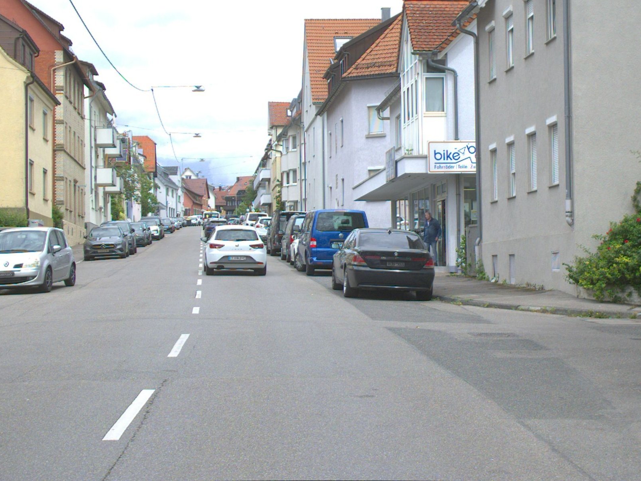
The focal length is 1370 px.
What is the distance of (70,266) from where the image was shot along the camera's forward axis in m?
33.5

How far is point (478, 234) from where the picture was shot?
3813 cm

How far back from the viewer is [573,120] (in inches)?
1070

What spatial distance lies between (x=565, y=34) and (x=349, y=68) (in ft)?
151

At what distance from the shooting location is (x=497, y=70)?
34.7 meters

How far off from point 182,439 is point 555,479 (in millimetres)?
2764

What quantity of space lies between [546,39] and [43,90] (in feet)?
119

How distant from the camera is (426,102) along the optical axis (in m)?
42.4

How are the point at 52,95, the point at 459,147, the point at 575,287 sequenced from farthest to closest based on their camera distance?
the point at 52,95 → the point at 459,147 → the point at 575,287

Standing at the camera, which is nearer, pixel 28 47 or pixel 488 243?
pixel 488 243

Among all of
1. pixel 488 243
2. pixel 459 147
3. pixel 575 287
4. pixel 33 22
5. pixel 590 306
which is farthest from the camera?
pixel 33 22

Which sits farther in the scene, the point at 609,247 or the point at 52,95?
the point at 52,95

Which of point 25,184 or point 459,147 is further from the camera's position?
point 25,184

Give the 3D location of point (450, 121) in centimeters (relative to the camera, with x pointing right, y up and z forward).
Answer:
(394, 358, 4148)

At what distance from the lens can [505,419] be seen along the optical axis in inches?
437

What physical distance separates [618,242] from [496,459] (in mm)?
17508

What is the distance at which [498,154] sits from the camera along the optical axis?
3468cm

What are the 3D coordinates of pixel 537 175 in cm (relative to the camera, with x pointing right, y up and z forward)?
(481, 143, 3035)

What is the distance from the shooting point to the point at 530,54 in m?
31.0

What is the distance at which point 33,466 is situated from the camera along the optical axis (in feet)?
28.8

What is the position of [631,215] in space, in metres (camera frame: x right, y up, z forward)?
(5.94, 0.48, 26.21)

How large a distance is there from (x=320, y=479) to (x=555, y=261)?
69.1ft

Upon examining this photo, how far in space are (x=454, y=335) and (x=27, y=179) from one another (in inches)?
1692
